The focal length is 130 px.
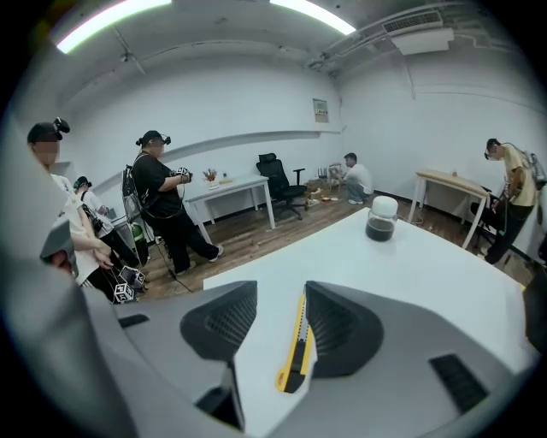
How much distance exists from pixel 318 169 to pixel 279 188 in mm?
1345

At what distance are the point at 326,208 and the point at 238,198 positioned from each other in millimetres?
1658

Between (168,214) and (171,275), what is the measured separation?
86.2 centimetres

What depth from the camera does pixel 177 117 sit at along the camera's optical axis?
1.353 m

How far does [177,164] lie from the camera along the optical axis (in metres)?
1.670

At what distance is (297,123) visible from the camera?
221.1 cm

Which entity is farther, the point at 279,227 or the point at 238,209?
the point at 238,209

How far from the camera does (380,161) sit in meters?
2.189

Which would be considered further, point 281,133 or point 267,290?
point 281,133

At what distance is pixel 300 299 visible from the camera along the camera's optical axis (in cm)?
19.0

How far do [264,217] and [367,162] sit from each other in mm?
2643

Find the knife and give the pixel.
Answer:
(297, 347)

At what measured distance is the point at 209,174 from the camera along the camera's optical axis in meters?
1.620

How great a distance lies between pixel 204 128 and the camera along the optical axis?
161.6 centimetres

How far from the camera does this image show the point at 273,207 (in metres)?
2.533

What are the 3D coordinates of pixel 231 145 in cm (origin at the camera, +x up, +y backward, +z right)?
(124.7, -195.5, -81.0)

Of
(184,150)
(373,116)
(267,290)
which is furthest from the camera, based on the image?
(373,116)

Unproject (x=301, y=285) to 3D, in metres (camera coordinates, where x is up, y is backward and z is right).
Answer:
(-0.125, -0.220, 0.043)
